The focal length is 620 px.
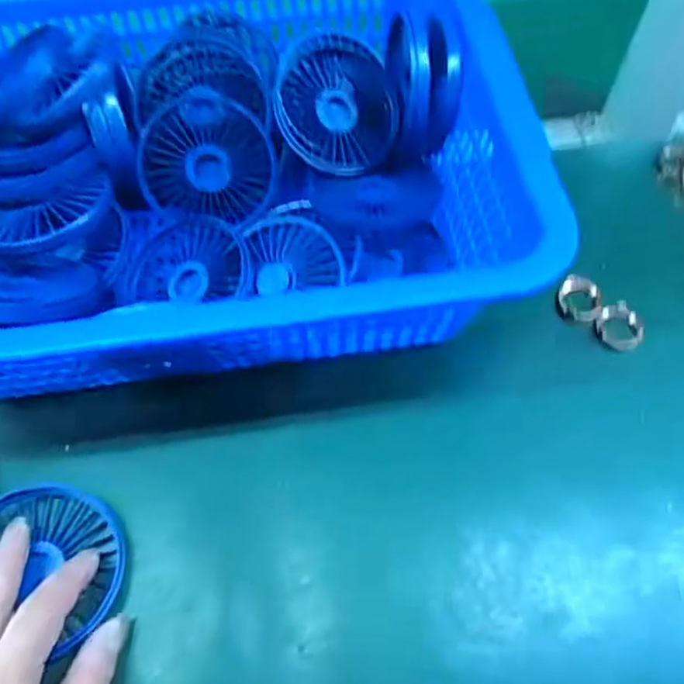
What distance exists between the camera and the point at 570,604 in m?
0.31

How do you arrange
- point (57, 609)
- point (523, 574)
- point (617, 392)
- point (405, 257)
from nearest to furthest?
point (57, 609) → point (523, 574) → point (617, 392) → point (405, 257)

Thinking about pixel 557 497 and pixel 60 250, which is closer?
pixel 557 497

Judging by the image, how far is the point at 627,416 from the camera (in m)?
0.36

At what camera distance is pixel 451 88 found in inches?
15.11

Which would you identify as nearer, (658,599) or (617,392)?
(658,599)

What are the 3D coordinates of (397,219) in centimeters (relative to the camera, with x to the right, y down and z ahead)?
(3.7, -8.2, 41.5)

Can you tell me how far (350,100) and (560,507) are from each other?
0.974 feet

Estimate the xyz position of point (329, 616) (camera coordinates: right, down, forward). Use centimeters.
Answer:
(-0.7, 14.2, 31.9)

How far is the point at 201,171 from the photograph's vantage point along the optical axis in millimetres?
408

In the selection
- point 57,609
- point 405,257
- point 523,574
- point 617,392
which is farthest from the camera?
point 405,257

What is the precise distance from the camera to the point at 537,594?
1.044 ft

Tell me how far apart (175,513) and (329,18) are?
0.35 meters

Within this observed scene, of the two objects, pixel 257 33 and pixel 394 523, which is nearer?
pixel 394 523

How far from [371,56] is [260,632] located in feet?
1.25

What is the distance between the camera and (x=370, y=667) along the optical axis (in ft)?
1.02

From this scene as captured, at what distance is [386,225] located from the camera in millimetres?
416

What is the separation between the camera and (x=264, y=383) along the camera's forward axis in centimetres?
39.6

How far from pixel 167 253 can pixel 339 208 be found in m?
0.12

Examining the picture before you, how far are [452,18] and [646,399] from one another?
0.26 metres

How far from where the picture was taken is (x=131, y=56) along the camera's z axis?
436 mm

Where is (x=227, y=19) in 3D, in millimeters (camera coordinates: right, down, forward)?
(-80, -226, 432)

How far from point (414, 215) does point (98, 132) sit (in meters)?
0.21
